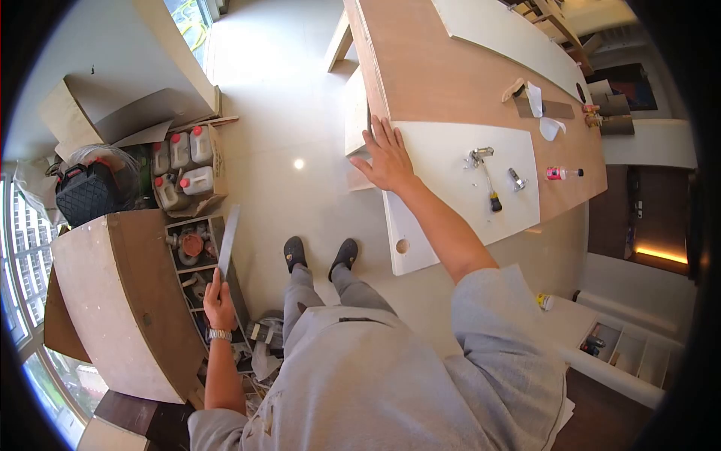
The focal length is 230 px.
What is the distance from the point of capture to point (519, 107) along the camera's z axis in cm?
64.6

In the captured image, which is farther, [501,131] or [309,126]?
[309,126]

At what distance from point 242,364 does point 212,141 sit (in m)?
1.247

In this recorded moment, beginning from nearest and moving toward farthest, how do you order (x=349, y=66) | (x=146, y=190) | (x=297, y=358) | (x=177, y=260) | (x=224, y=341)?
(x=297, y=358), (x=224, y=341), (x=146, y=190), (x=177, y=260), (x=349, y=66)

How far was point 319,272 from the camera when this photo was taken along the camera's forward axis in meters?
1.296

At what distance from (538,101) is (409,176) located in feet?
2.887

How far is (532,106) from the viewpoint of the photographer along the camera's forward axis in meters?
0.663

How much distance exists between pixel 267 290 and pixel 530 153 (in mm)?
1399

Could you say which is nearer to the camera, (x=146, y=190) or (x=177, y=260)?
(x=146, y=190)

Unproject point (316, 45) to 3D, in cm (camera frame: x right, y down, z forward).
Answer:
(-23.1, -118.6, 114.7)

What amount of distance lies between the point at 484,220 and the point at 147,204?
1.414 metres

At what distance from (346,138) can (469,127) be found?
2.571 ft

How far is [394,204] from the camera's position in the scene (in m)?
0.511

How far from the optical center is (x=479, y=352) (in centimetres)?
21.2

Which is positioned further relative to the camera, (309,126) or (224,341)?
(309,126)

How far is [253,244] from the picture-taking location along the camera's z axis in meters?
1.207

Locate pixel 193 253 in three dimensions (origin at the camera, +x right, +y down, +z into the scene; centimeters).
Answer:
(-76.0, 12.2, 91.0)

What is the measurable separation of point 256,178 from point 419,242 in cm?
98.6

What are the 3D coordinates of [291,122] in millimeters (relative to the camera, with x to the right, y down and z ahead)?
(-340, -590, 1171)

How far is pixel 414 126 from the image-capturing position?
504 mm

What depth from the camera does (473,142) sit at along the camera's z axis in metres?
0.557

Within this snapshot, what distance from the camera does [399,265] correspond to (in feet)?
1.753

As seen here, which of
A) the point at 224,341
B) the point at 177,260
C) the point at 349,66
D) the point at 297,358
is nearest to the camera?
the point at 297,358
